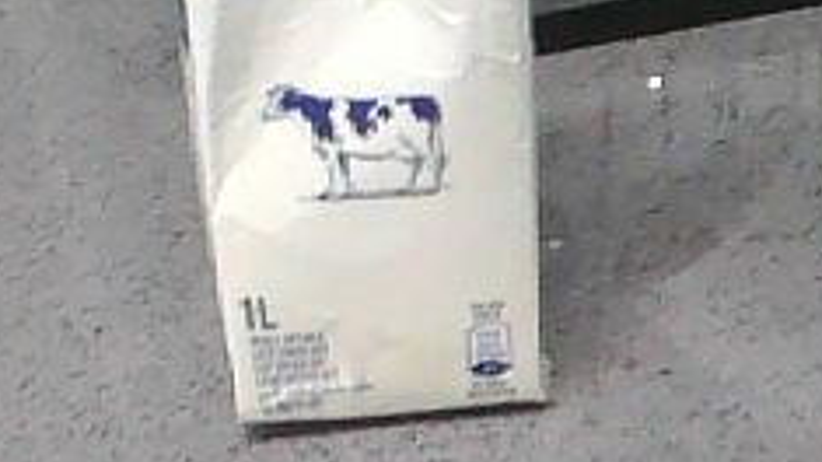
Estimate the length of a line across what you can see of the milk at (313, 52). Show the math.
Actual size ≈ 7.1 cm
Opposite edges: (186, 57), (529, 46)
Apparent size = √((529 - 186)² + (57 - 46)²) = 343 px
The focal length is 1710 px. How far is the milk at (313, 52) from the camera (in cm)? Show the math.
Distance = focal length × actual size / apparent size = 1710 × 7.1 / 343 = 35.4 cm
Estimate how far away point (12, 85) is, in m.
0.61
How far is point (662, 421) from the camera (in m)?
0.40
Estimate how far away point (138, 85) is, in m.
0.60
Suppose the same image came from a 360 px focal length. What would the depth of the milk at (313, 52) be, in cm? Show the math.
Distance = focal length × actual size / apparent size = 360 × 7.1 / 343 = 7.5 cm
